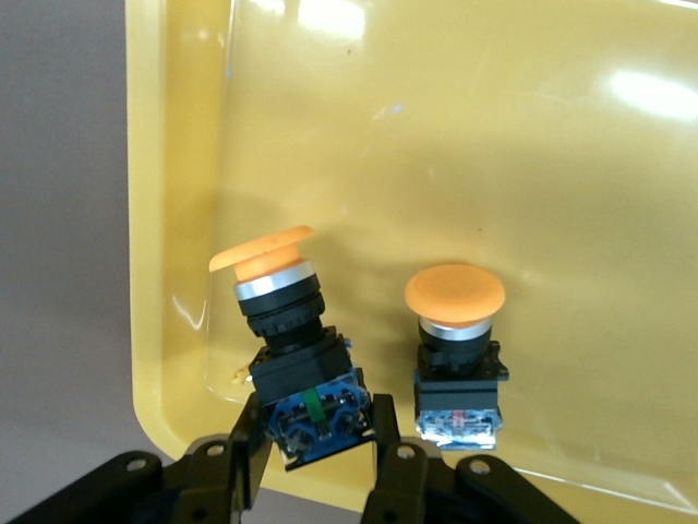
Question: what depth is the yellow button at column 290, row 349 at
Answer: 15 centimetres

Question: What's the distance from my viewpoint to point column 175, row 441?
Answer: 21 centimetres

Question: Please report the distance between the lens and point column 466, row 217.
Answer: 18 centimetres

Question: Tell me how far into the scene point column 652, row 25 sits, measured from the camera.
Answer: 15 centimetres

